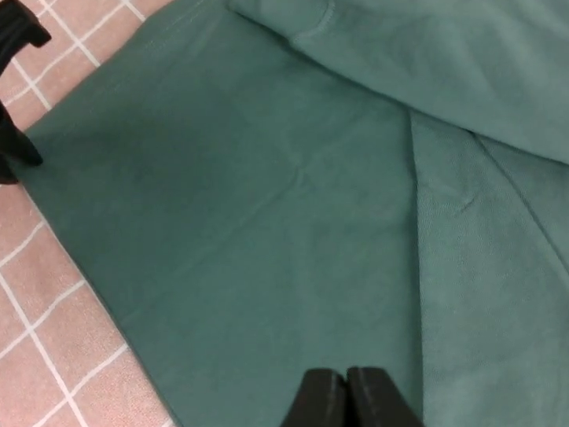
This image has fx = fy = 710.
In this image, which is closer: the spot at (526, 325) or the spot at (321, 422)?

spot at (321, 422)

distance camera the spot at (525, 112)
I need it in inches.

13.2

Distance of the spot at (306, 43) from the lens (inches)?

15.9

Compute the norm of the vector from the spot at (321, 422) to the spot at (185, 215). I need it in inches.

11.5

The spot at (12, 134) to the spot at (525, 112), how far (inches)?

10.4

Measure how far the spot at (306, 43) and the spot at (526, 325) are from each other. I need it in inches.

7.9

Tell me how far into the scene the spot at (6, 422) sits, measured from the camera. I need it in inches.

14.3

